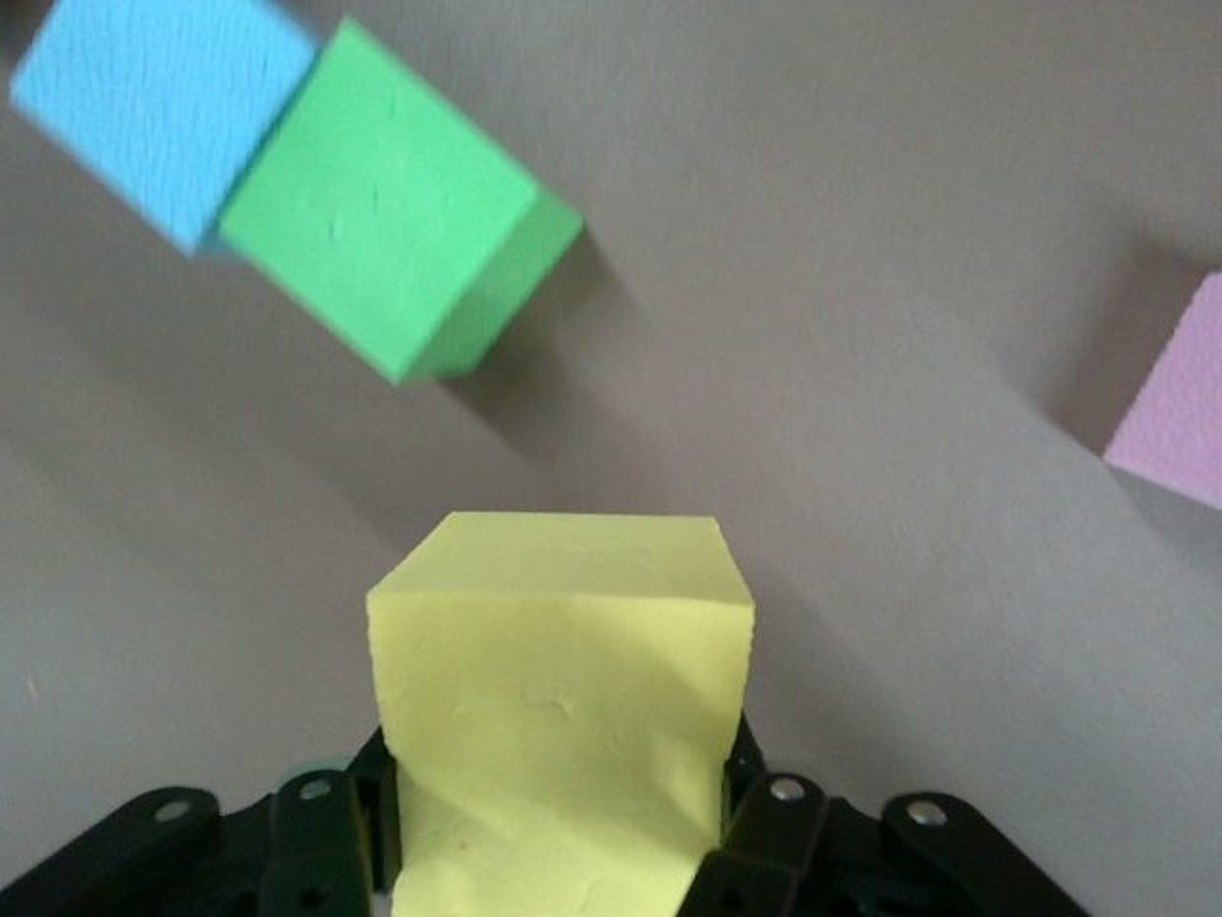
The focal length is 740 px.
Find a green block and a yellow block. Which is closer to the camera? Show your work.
Green block: pixel (392, 218), depth: about 18.0 cm
Yellow block: pixel (562, 654), depth: about 12.0 cm
Compare the depths: 12.0 < 18.0
Closer to the camera: yellow block
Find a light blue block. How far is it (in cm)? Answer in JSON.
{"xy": [163, 94], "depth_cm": 18.0}
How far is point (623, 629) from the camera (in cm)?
11.9
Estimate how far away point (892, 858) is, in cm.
10.4
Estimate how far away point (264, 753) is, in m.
0.286
